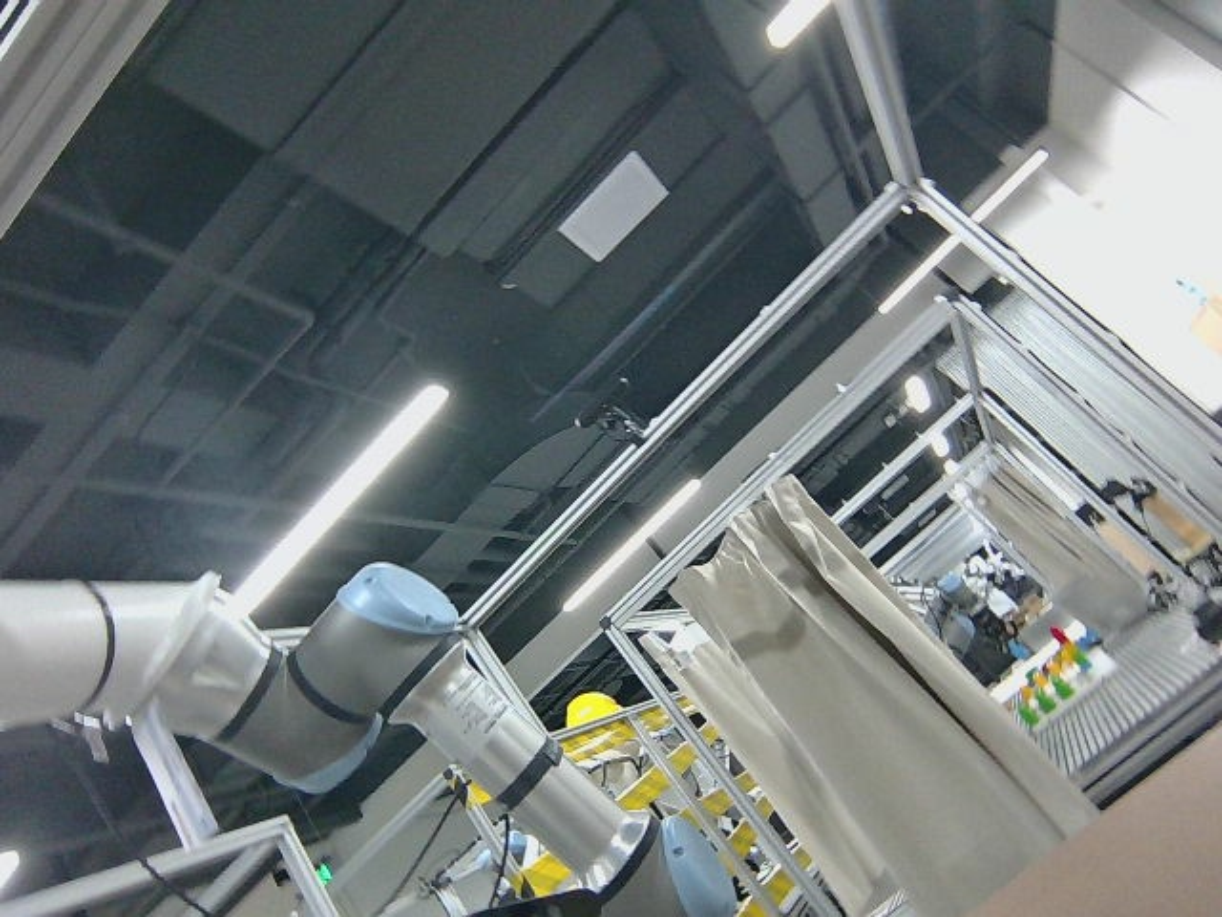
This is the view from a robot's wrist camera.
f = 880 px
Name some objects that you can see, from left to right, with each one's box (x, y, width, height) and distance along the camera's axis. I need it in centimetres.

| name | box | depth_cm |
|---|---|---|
| beige curtain | [642, 625, 255, 292] | 220.1 |
| beige curtain | [672, 478, 424, 439] | 188.9 |

